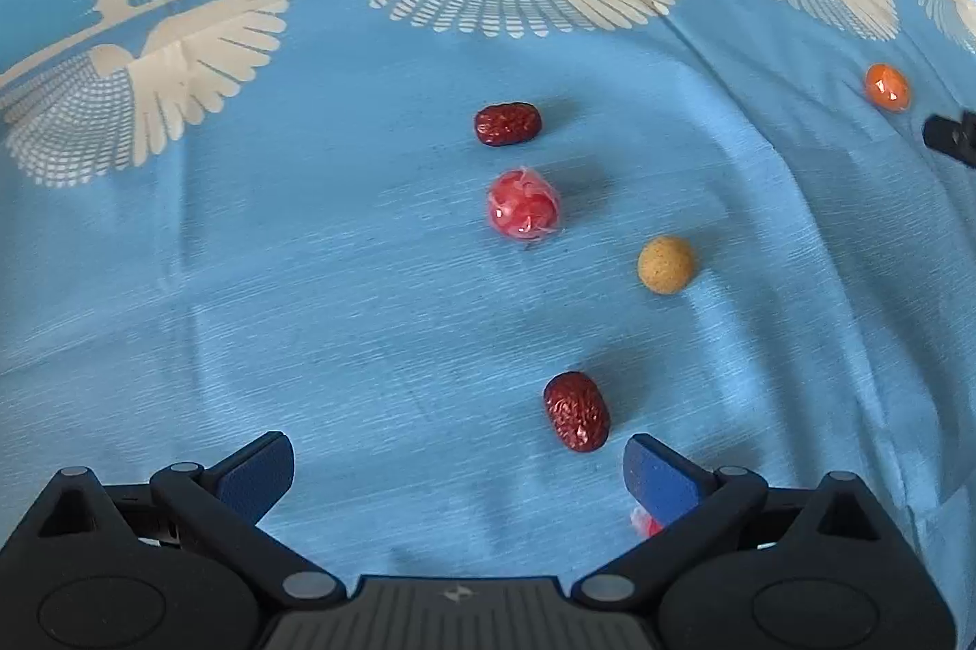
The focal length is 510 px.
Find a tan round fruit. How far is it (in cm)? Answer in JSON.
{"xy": [665, 263], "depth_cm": 20.1}
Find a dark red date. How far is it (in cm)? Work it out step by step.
Position in the image: (576, 412)
Opposite edges: (560, 374), (595, 450)
Apparent span = √((595 - 560)² + (450 - 374)²) = 84 px
Physical span ≈ 3.2 cm
Depth = focal length × physical span / apparent span = 510 × 3.2 / 84 = 19.4 cm
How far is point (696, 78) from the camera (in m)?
0.250
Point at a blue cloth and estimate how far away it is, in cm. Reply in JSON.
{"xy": [272, 303], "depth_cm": 21.7}
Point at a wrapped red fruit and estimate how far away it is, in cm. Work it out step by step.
Position in the image: (522, 204)
Opposite edges: (523, 168), (523, 240)
Apparent span = 240 - 168 = 72 px
Physical span ≈ 3.1 cm
Depth = focal length × physical span / apparent span = 510 × 3.1 / 72 = 22.0 cm
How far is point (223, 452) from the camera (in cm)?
19.5
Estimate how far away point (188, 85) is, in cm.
26.8
